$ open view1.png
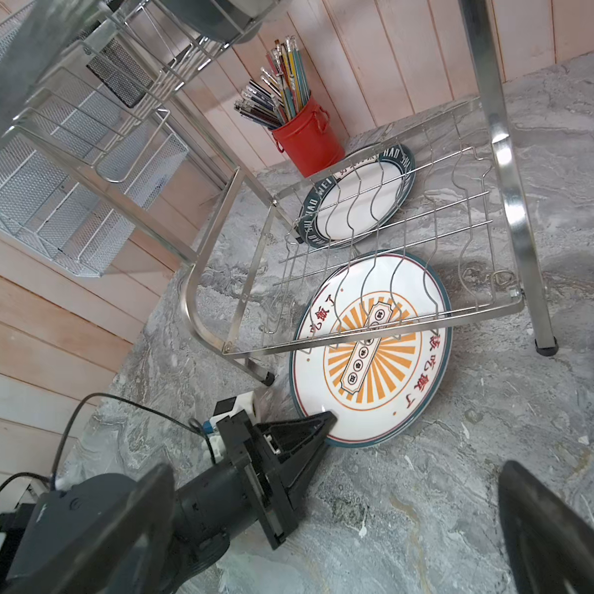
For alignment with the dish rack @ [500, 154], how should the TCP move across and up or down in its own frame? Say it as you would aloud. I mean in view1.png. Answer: right four inches, up three inches
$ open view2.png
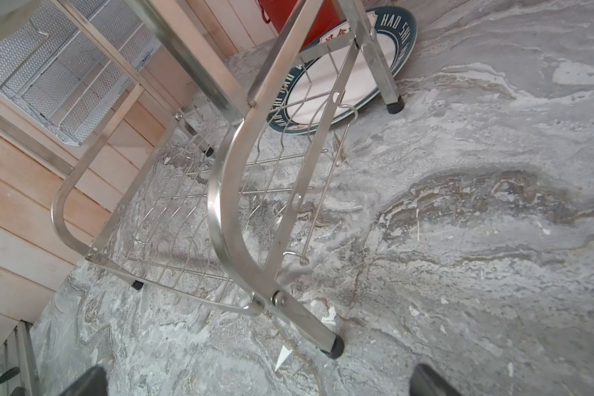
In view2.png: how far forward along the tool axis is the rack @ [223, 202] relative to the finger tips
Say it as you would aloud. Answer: three inches
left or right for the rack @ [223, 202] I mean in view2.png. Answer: left
